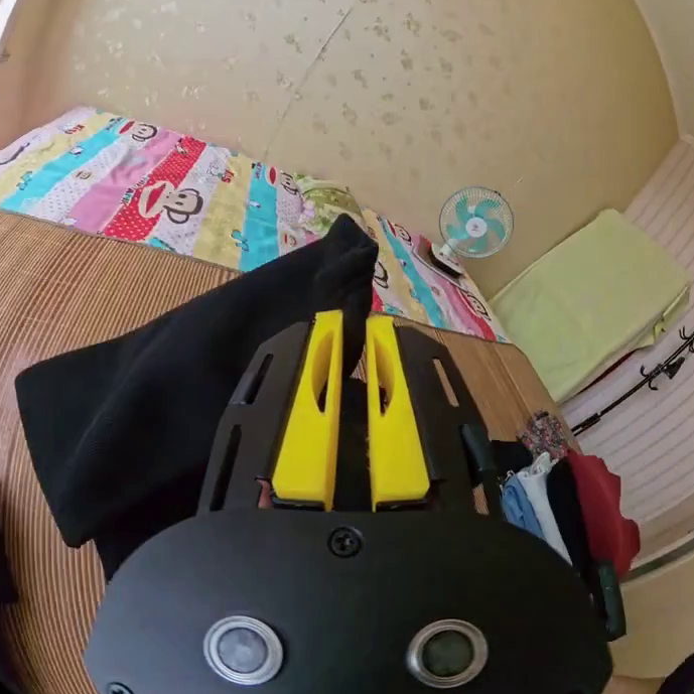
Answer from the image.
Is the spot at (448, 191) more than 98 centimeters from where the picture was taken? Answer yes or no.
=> Yes.
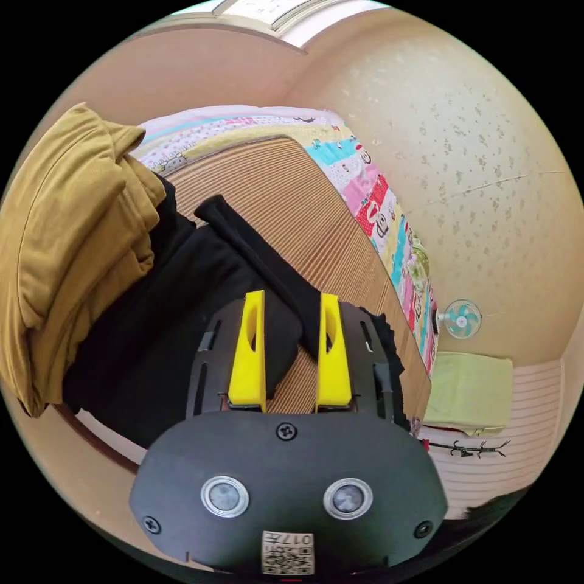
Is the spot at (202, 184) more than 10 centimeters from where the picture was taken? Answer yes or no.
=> Yes.
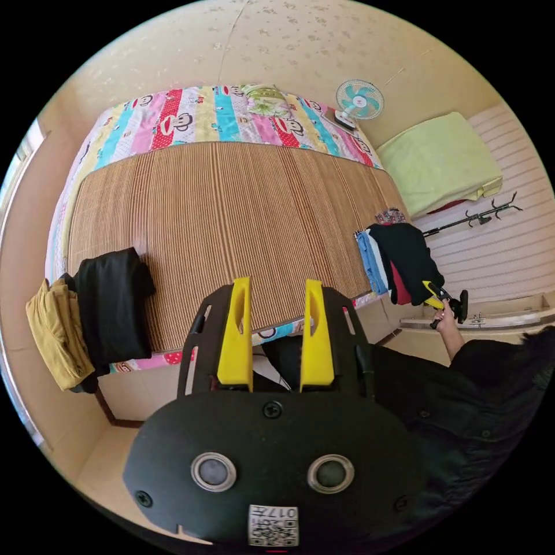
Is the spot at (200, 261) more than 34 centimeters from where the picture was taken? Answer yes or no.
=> Yes.
